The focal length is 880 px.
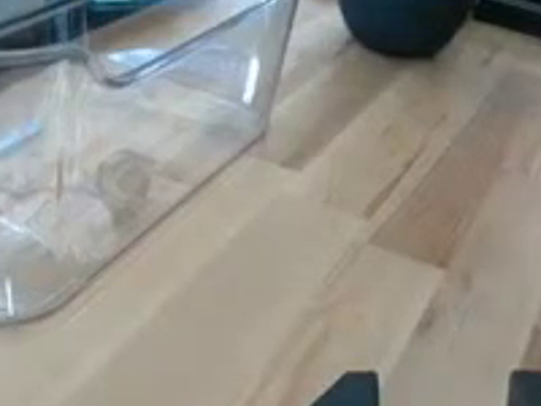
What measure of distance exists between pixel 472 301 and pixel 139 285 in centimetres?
13.8

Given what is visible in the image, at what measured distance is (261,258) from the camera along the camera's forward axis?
1.242ft

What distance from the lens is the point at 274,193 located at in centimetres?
42.7

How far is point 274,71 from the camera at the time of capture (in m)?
0.46

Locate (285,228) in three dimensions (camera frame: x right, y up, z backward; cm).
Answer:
(0.8, -1.2, -40.0)

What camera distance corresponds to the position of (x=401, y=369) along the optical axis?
32.3cm

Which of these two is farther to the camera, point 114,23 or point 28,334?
point 114,23

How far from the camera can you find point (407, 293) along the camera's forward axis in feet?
1.20

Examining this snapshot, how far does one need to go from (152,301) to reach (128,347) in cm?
2.9

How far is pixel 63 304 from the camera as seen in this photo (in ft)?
1.11

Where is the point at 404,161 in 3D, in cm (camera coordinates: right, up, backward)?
(7.4, 2.2, -47.5)

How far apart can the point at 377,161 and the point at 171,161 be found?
120mm

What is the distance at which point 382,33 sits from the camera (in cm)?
59.9

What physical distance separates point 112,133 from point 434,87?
293mm

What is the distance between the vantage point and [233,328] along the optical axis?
1.096 ft

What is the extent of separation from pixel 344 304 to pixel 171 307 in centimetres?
6.9

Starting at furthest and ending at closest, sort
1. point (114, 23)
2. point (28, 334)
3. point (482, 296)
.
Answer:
point (114, 23)
point (482, 296)
point (28, 334)

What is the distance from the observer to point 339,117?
512 mm

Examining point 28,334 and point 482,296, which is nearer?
point 28,334

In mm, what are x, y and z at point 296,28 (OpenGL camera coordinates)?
(21, 123, -636)

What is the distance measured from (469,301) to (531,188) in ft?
0.41

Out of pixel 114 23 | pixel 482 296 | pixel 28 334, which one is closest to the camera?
pixel 28 334
